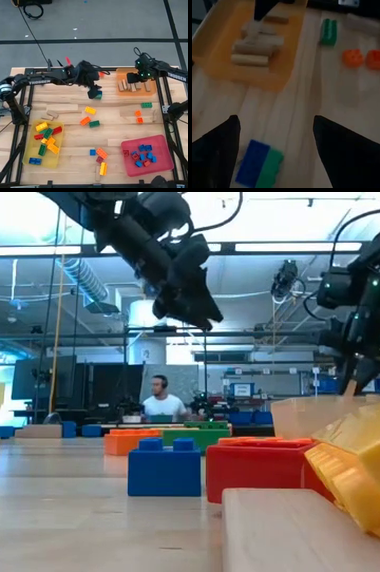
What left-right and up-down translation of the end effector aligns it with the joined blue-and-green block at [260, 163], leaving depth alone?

0.6 in to the left, then 4.7 in down.

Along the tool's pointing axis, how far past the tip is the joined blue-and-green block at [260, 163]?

About 3.9 in.

